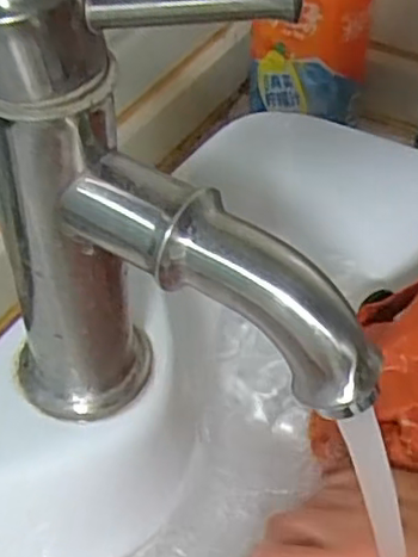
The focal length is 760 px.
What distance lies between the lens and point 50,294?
0.283 meters

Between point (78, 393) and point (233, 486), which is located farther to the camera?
point (233, 486)

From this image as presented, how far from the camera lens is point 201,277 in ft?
0.777

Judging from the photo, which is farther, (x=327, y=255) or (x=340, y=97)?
(x=340, y=97)

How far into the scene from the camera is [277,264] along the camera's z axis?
0.233m

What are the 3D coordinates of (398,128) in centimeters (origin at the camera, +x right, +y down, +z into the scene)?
(17.3, -13.7, 68.8)

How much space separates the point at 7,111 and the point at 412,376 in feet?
0.765

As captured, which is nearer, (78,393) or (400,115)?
(78,393)

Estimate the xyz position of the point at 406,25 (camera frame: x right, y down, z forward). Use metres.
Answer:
(0.168, -0.216, 0.643)

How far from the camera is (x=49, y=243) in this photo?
26.3cm

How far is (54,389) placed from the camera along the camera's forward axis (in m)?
0.329

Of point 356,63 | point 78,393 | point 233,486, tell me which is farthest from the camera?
point 356,63

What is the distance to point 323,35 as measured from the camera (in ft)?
1.876

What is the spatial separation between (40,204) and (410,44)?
1.648ft

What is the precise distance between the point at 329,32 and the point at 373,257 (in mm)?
192

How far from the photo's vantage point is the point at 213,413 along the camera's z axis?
16.94 inches

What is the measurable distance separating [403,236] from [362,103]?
0.820ft

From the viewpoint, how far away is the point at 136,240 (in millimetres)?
246

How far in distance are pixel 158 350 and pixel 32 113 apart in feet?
0.536

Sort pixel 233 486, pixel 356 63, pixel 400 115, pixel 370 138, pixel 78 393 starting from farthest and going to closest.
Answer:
pixel 400 115 → pixel 356 63 → pixel 370 138 → pixel 233 486 → pixel 78 393

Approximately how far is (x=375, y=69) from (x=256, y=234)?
1.574 feet

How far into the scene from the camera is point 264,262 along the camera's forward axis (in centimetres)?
23.3

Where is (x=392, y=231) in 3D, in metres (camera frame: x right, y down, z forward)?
(0.115, -0.029, 0.474)
